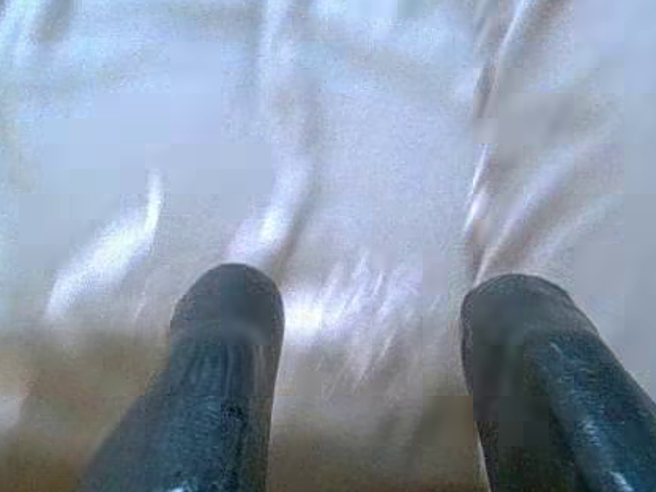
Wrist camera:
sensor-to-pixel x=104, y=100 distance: 11.5 inches
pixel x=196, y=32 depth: 12.0 inches
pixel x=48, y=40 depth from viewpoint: 11.8 inches
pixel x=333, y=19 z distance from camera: 12.2 inches
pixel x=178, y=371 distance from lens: 2.7 inches
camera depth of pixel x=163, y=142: 11.3 inches
